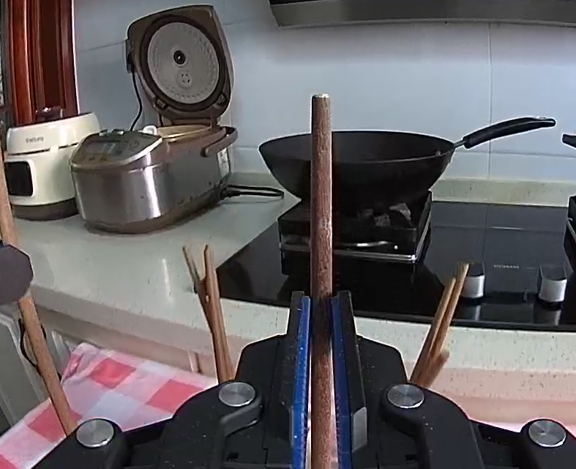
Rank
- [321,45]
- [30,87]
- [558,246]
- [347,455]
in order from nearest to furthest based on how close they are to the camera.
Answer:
[347,455], [558,246], [321,45], [30,87]

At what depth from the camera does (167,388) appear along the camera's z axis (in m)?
0.553

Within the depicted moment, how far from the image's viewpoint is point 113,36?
115.2cm

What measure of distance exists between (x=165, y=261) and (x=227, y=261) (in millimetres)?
110

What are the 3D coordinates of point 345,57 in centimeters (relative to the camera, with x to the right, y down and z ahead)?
(12.3, -38.4, 92.8)

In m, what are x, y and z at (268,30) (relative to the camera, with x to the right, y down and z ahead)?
(-0.049, -0.468, 0.971)

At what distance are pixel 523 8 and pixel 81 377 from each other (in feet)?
3.109

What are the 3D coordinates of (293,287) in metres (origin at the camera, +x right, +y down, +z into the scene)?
(0.006, 0.070, 0.591)

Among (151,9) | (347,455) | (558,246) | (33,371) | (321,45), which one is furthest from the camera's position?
(151,9)

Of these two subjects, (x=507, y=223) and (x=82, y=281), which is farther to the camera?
(x=507, y=223)

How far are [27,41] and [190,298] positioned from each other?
43.11 inches

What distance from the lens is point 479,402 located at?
0.426 meters

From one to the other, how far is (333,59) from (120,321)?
70.1 cm

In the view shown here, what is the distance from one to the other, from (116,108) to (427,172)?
98.3 centimetres

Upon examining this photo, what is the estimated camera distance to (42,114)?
927 millimetres

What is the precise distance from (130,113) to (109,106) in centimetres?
9.1

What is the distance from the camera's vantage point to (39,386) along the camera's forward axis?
82.3 centimetres

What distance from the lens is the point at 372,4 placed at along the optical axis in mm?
771

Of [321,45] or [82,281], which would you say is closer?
[82,281]

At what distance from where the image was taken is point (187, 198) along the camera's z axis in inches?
34.20

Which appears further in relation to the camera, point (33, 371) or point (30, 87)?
point (30, 87)

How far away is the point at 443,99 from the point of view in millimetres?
880

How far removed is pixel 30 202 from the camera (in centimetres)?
92.1
